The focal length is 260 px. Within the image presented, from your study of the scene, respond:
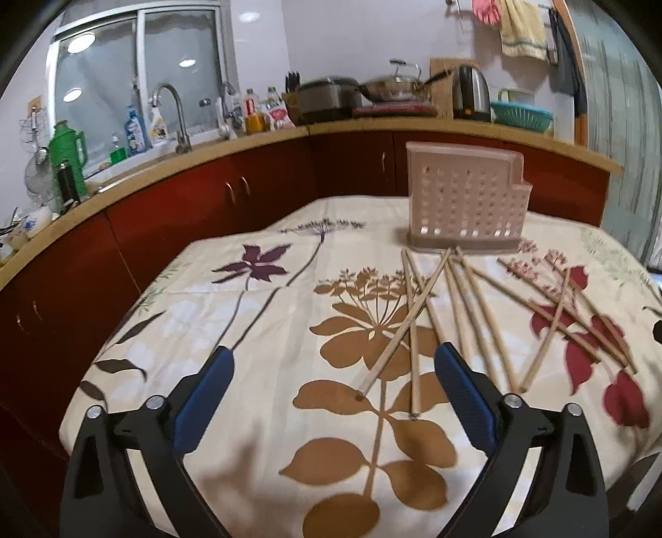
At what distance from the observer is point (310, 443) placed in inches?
5.99

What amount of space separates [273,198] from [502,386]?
85.8 cm

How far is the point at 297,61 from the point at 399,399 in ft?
6.148

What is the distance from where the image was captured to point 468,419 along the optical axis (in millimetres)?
75

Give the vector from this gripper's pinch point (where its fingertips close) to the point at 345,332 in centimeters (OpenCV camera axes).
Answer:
(1.3, 1.7, 11.0)

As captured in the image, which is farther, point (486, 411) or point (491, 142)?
point (491, 142)

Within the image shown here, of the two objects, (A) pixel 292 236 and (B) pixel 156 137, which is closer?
(A) pixel 292 236

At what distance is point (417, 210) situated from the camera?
12.45 inches

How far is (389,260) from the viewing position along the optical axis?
1.106ft

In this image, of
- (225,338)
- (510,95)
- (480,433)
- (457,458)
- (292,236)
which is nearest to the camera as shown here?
(480,433)

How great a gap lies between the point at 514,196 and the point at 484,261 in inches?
4.11

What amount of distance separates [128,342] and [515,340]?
45.4 cm

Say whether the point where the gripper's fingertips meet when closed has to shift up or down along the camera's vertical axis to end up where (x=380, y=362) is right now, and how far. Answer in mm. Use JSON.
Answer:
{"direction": "down", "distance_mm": 35}

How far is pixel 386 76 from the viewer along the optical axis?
2.437 feet

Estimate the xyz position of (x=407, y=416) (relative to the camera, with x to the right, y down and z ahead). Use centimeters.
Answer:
(5.5, 10.2, 16.2)

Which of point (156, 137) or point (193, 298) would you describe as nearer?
point (193, 298)

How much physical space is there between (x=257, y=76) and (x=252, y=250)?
1.402 meters

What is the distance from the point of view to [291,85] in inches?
40.49

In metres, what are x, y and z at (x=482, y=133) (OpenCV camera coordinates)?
(0.423, -0.411, 0.540)

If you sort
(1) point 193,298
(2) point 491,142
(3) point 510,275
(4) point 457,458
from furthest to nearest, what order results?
(2) point 491,142 → (1) point 193,298 → (3) point 510,275 → (4) point 457,458

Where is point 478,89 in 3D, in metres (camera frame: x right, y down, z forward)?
(0.496, -0.642, 0.573)

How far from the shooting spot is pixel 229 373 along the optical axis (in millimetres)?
104

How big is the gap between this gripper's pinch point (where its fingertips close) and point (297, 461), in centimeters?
9.5

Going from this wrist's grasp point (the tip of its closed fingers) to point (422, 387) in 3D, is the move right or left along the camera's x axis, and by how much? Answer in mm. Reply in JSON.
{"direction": "right", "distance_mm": 71}

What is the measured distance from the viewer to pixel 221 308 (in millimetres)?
291

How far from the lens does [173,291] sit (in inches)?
13.32

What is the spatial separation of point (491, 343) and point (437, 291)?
3.65 inches
